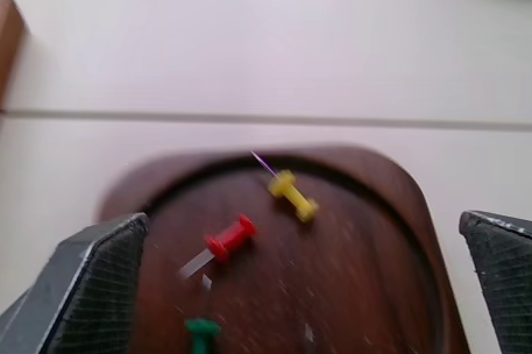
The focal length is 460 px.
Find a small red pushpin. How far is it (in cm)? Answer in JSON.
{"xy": [220, 246], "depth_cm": 15.9}
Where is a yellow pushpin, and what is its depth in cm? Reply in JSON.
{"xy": [282, 185], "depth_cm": 17.2}
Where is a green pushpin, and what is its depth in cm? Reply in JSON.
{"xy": [205, 330], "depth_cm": 14.5}
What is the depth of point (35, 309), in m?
0.061
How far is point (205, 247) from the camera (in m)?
0.162
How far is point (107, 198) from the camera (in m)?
0.166
